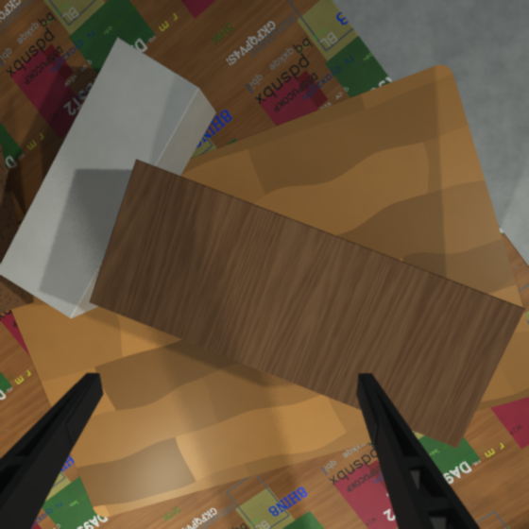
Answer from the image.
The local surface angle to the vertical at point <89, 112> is 90 degrees.
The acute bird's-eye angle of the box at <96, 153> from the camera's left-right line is 58 degrees.
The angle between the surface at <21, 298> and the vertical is 0 degrees.
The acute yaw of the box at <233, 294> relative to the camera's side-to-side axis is 21 degrees.
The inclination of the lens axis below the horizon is 83 degrees.
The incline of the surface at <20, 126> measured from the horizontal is 0 degrees.
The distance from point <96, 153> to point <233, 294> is 161 millimeters.
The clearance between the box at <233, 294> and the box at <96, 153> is 8 millimeters.
